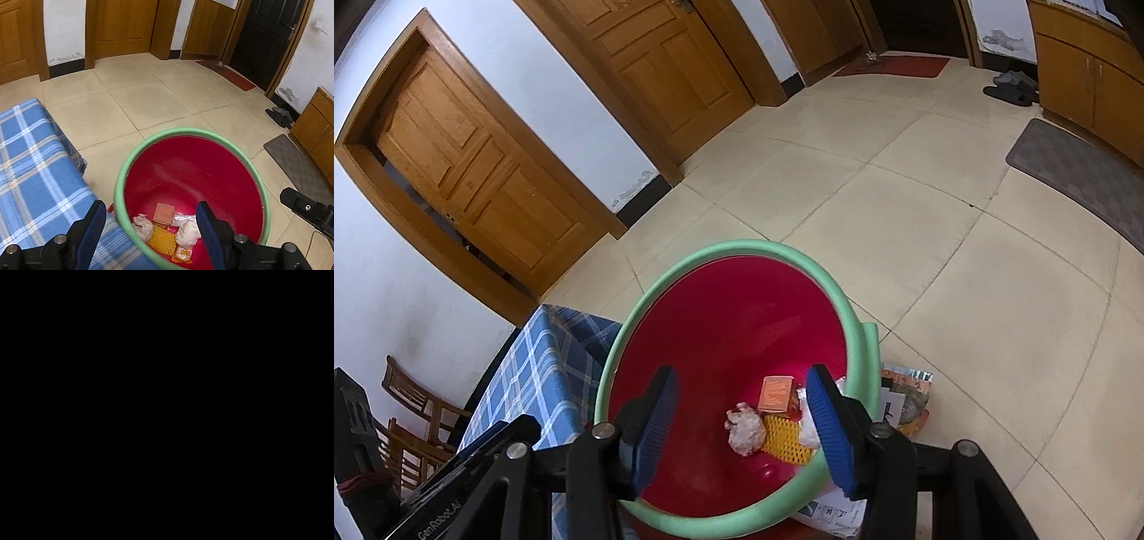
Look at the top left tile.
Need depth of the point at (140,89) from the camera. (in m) Approx. 1.409 metres.
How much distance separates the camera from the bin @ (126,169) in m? Approx. 0.234 metres.
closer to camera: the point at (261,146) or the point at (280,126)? The point at (261,146).
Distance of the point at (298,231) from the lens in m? Approx. 0.764 metres.
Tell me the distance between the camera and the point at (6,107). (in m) Approx. 0.991 metres.
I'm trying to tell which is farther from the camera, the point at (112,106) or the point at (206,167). The point at (112,106).
